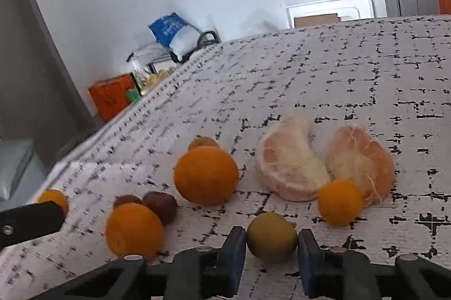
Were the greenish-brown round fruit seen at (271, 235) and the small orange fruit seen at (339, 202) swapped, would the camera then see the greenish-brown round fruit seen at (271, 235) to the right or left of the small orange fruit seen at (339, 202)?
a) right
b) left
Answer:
a) right
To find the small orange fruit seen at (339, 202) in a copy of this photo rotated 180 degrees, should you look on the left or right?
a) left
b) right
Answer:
a) left
